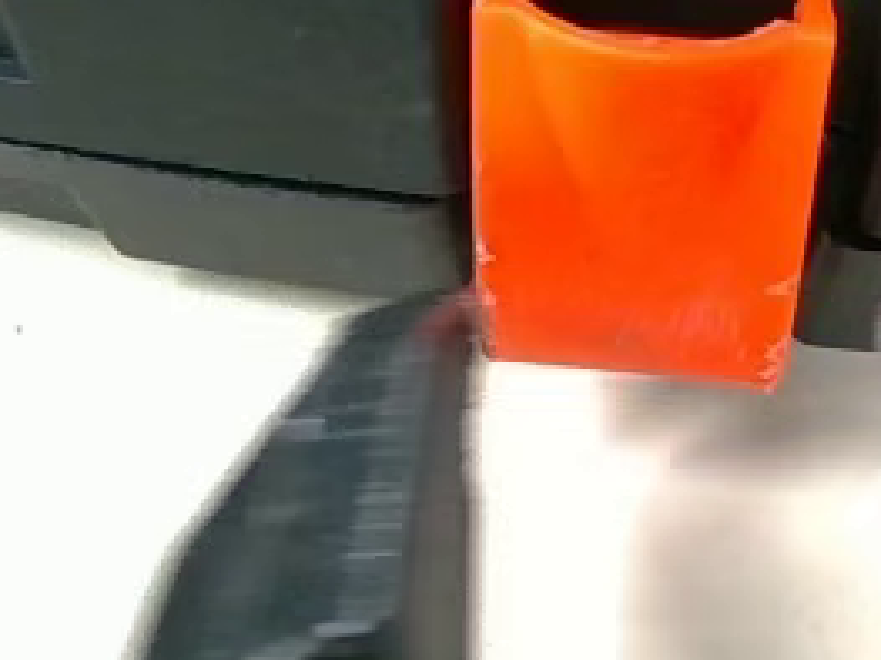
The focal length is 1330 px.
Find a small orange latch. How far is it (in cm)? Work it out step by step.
Pixel: (641, 159)
Edges: (472, 161), (813, 187)
Apparent size = √((813 − 472)² + (187 − 161)²) = 342 px
Actual size ≈ 2.6 cm
Distance = focal length × actual size ÷ apparent size = 1330 × 2.6 ÷ 342 = 10.1 cm
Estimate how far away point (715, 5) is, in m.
0.10
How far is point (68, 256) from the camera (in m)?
0.15
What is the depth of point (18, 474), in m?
0.14
